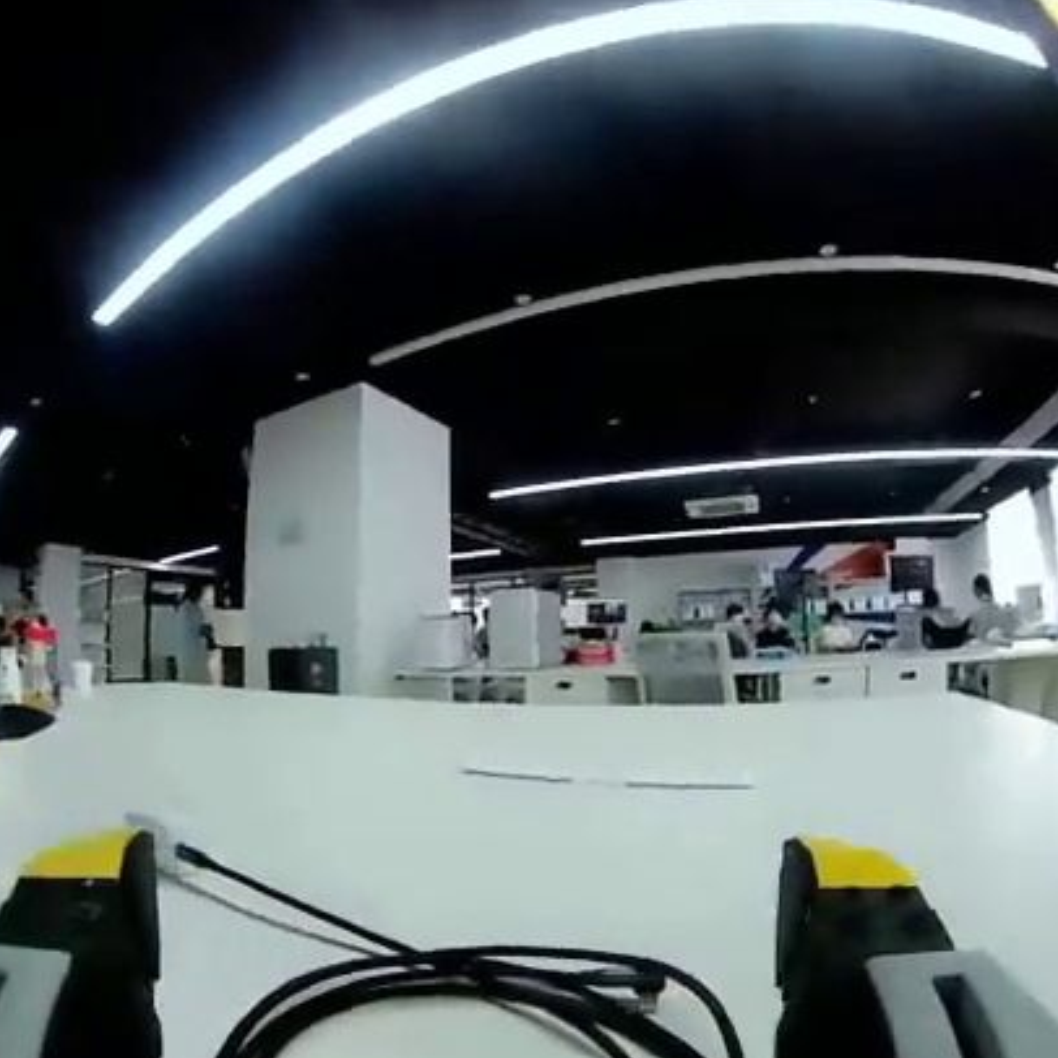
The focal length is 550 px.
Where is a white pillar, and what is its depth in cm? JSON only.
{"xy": [350, 467], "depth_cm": 330.1}
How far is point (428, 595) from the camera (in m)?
3.776
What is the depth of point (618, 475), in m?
4.920
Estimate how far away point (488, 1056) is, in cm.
13.5
